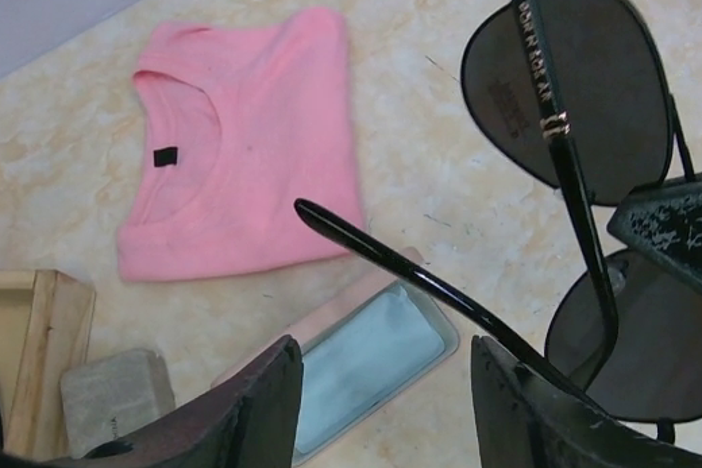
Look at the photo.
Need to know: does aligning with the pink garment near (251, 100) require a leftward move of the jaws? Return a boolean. true
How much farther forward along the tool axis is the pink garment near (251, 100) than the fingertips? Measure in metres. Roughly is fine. roughly 0.34 metres
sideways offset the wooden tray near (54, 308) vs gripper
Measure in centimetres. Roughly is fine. left 24 centimetres
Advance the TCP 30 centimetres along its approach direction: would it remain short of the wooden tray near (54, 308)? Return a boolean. false
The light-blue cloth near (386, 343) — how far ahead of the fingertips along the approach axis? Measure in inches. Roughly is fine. roughly 6 inches
